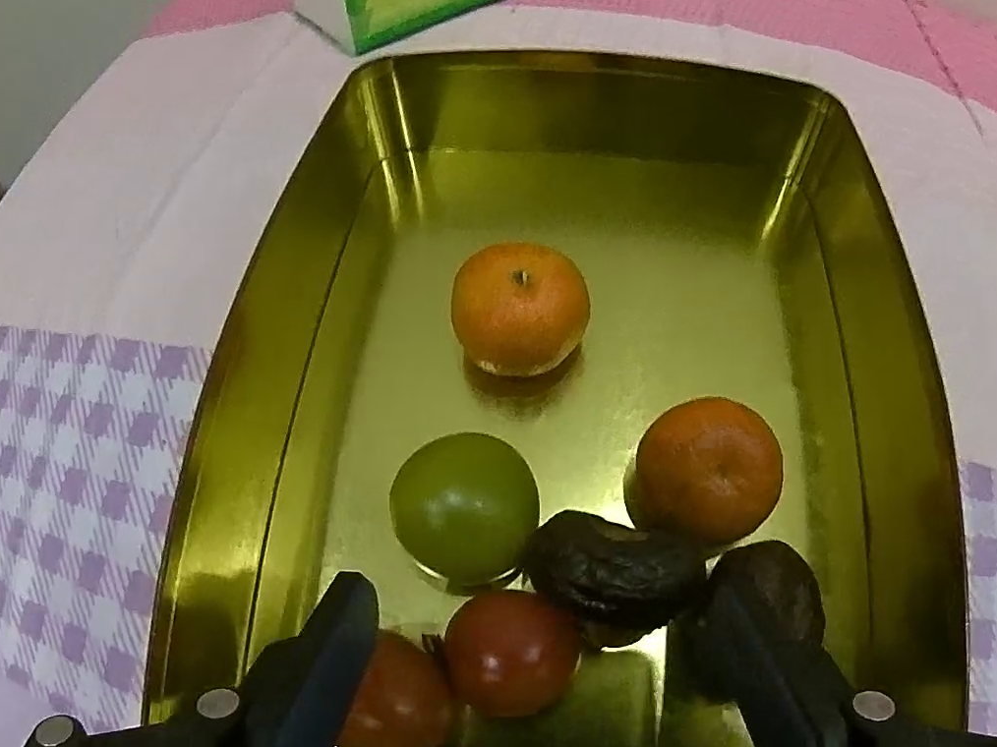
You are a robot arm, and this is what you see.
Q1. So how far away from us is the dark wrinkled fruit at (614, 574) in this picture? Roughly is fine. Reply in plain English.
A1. About 5 in from the camera.

